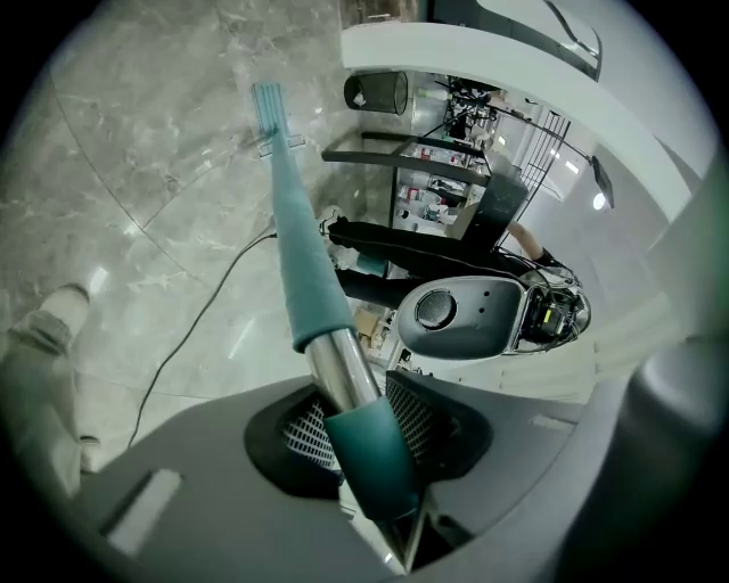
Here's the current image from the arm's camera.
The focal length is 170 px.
Prompt: Find the distance between the spot at pixel (270,252) and the camera. [millimetres] Tell me briefly.
Response: Around 656 mm.

Prompt: How far back from the spot at pixel (239,285) is the spot at pixel (335,255) along the optical axis (millimetres)? Tell me briefly.
Response: 629 mm, approximately.

Prompt: how far away is the spot at pixel (502,376) from the camera in this shot
[millimetres] Tell me briefly.
Response: It's roughly 2577 mm from the lens.

Prompt: Figure out the depth difference between the spot at pixel (263,372) and the closer spot at pixel (230,309)
[millimetres] Tell me briefly.
Response: Approximately 290 mm.

Prompt: what depth is the spot at pixel (387,134) at
[millimetres] Tell me briefly.
Response: 854 mm from the camera.

Prompt: Please compute the straight-line distance between the spot at pixel (239,285) and the spot at pixel (263,372). [millimetres] Tell me briefly.
Response: About 575 mm apart.

